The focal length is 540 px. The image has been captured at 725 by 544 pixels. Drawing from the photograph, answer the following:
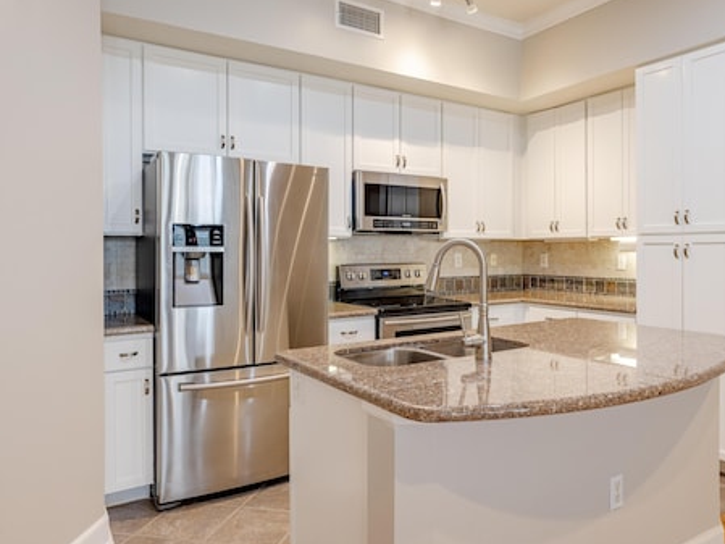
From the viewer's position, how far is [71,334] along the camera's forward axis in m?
2.26

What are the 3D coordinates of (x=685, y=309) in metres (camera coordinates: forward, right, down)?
(2.96, 1.88, 0.22)

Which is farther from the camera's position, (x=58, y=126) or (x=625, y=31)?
(x=625, y=31)

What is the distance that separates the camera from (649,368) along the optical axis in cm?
151

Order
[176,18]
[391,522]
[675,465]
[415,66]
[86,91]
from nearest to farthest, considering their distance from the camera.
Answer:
[391,522]
[675,465]
[86,91]
[176,18]
[415,66]

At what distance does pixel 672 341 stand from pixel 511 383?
93 centimetres

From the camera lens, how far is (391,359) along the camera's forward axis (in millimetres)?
1980

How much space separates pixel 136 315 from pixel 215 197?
908 millimetres

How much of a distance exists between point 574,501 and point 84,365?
1.95 m

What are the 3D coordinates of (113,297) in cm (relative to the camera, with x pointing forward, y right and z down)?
(325, -142, 15)

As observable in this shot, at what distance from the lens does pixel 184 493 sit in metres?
2.81

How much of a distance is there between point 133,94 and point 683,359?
290 cm

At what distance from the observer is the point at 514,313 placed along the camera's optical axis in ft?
13.3

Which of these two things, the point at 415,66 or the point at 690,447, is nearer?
the point at 690,447

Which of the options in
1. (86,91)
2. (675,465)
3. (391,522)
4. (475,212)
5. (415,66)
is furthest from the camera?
(475,212)

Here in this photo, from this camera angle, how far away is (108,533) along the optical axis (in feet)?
8.15

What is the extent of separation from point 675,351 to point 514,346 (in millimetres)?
548

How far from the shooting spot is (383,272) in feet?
13.2

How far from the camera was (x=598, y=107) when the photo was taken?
3.80 meters

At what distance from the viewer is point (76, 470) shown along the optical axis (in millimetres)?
2288

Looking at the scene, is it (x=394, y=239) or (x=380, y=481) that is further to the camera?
(x=394, y=239)

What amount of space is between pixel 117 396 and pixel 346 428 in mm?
1625

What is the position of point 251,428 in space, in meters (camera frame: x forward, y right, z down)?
(2.95, -0.58, 0.83)
